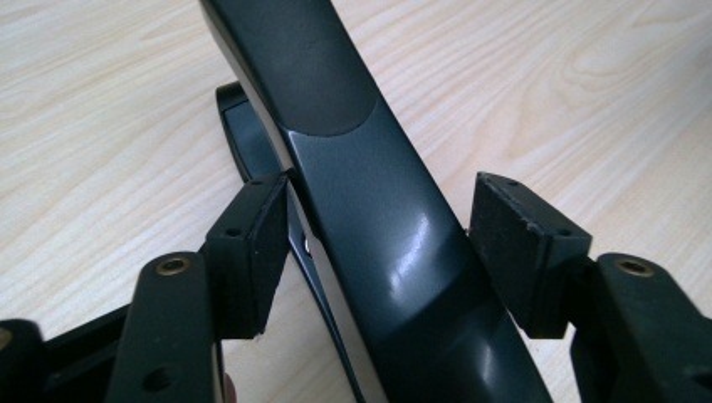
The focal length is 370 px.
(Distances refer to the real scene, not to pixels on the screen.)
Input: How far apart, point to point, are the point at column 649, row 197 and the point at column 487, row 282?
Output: 6.7 inches
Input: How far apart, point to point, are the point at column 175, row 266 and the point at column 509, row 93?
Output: 8.3 inches
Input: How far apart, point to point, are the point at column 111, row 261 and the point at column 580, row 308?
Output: 7.0 inches
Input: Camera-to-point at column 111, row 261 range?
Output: 6.3 inches
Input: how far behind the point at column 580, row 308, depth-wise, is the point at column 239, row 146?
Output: 4.3 inches
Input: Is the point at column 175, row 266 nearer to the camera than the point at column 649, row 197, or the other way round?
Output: the point at column 175, row 266
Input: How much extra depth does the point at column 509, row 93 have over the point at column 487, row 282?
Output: 5.2 inches
